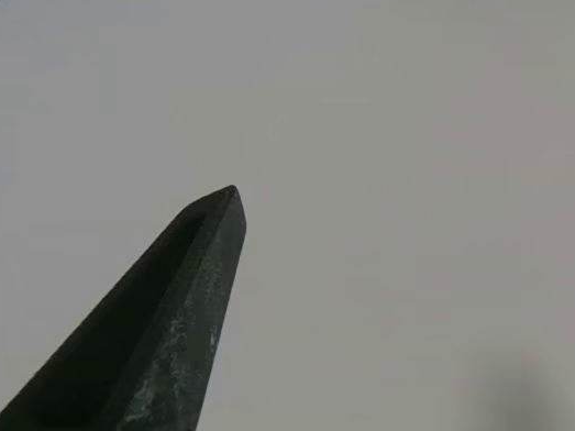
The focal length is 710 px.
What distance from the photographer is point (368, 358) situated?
20.6cm

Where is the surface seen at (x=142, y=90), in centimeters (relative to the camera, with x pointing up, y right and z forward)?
(5.3, -6.0, 32.5)

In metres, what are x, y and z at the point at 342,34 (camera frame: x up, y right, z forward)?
(0.082, 0.026, 0.327)

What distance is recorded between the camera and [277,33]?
13.29 inches

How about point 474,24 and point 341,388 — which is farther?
point 474,24

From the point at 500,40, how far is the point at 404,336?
0.16 metres

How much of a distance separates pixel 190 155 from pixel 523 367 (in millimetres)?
154

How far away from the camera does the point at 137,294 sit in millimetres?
98

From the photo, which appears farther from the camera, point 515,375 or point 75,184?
point 75,184

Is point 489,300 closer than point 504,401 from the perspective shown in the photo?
No

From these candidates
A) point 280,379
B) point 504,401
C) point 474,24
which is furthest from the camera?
point 474,24

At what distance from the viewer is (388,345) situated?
20.8 centimetres

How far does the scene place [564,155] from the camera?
24.5 centimetres

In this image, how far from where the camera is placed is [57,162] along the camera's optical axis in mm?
301

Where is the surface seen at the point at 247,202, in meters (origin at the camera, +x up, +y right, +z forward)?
(0.004, -0.013, 0.263)

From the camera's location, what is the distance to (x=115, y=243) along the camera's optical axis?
262 mm

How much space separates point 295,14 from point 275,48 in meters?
0.03

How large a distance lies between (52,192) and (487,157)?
162 mm

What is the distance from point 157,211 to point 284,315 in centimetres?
7.0

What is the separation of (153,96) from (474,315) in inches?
6.95

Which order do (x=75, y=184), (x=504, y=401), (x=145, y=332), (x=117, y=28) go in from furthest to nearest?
(x=117, y=28) > (x=75, y=184) > (x=504, y=401) > (x=145, y=332)

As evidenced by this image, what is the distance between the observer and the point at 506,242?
0.734 ft

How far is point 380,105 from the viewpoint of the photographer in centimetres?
28.7
